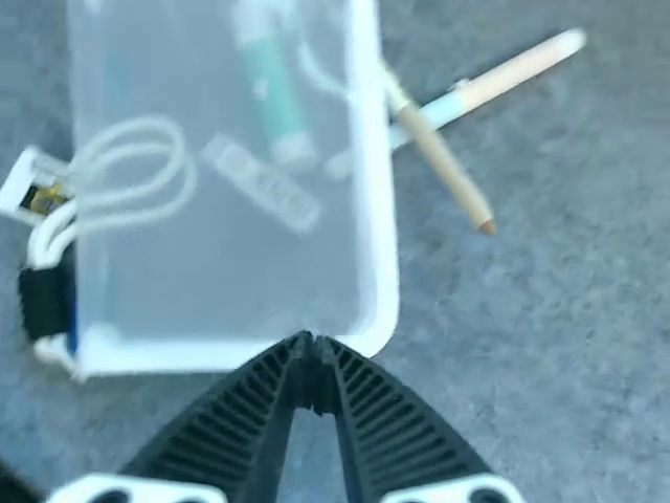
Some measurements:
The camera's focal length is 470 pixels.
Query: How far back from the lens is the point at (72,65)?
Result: 22.2 cm
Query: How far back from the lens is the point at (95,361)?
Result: 19.7 cm
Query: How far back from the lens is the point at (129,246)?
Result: 21.1 cm
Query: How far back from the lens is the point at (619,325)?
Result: 21.1 cm
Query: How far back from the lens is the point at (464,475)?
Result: 8.0 cm
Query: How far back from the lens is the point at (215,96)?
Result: 22.2 cm
